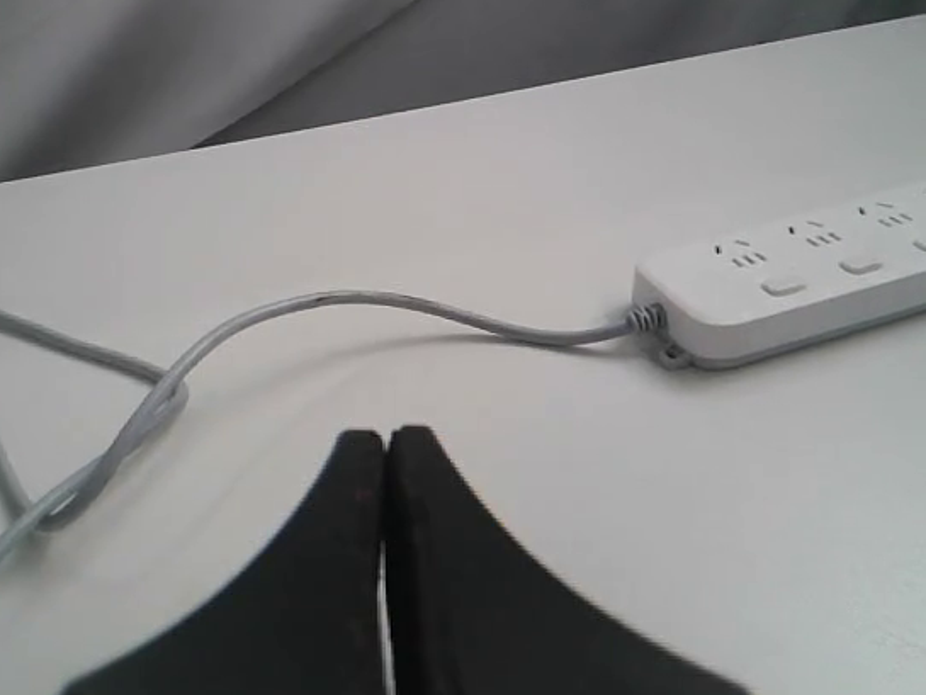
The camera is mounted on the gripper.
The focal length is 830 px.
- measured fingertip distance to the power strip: 12.5 inches
